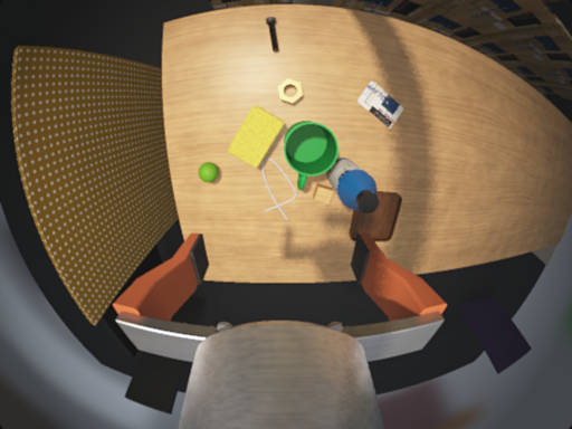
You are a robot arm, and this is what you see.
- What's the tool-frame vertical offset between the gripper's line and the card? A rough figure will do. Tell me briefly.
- 4 inches up in the tool frame.
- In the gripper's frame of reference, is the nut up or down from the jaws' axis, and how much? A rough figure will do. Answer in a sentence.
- Shift 5 inches up to line up.
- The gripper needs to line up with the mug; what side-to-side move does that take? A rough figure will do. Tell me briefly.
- Roughly 2 inches to the right for the mug.
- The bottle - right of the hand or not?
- Yep
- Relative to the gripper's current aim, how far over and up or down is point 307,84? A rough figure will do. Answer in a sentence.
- Move the gripper 2 inches to the right and 5 inches up.
